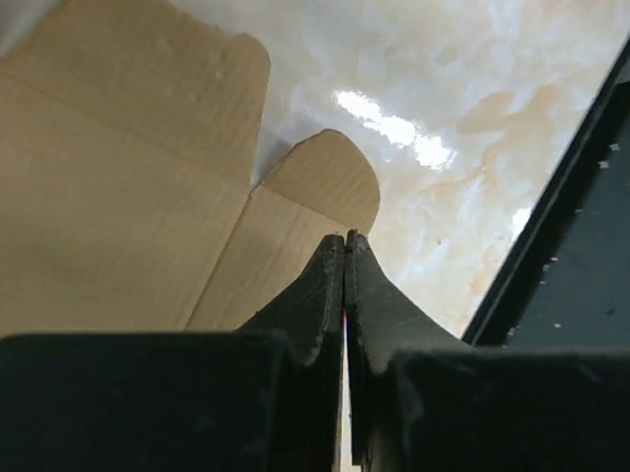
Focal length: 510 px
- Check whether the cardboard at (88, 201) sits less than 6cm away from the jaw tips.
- No
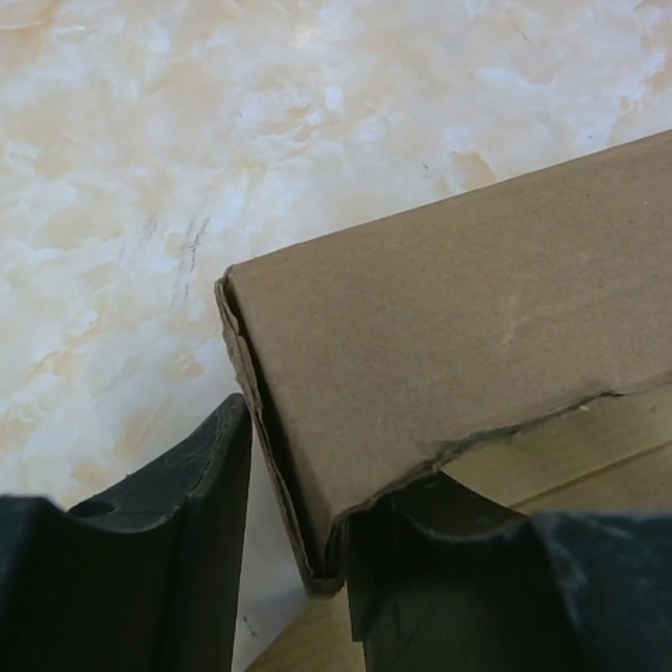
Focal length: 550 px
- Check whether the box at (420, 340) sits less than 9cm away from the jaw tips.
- Yes
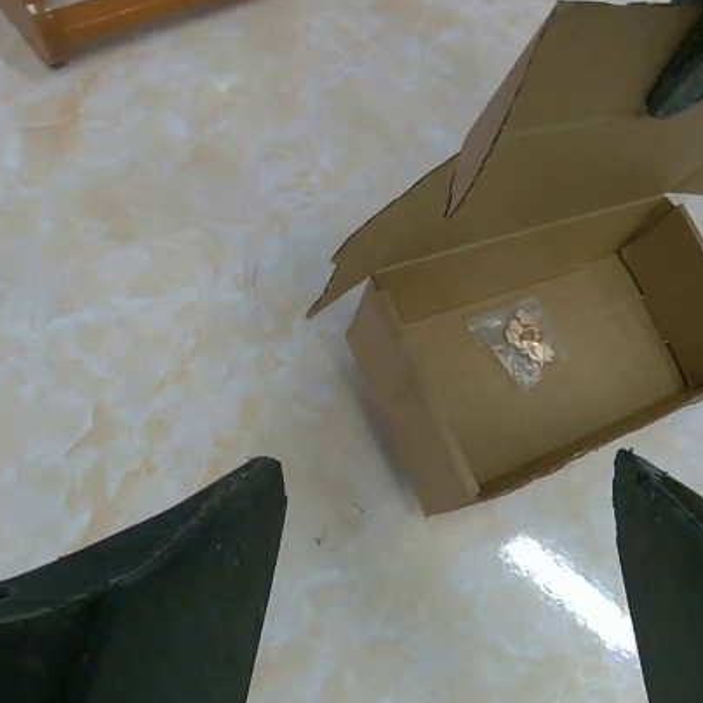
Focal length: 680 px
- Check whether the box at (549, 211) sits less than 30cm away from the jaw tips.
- Yes
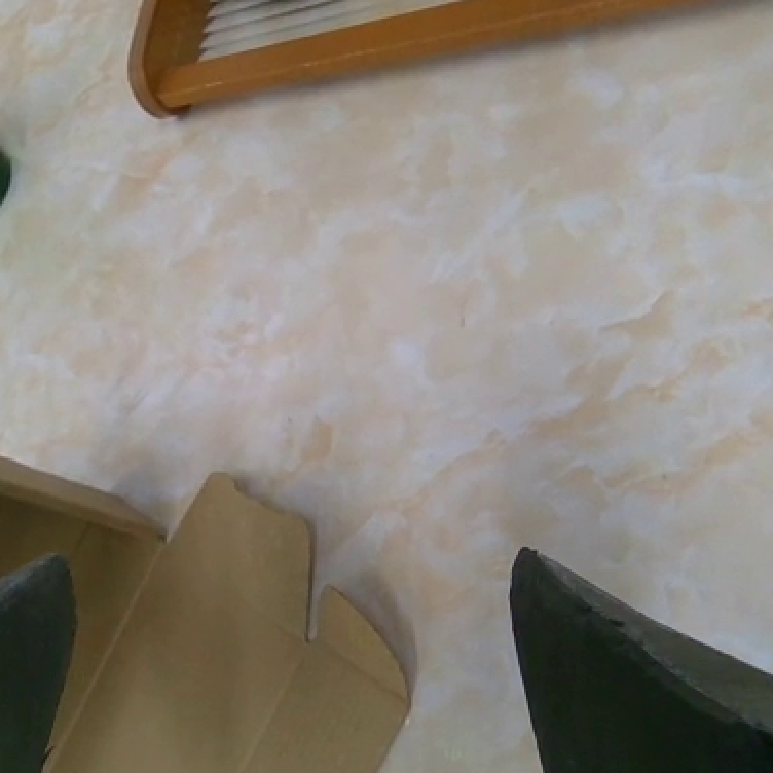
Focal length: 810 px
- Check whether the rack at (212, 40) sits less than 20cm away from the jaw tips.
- No
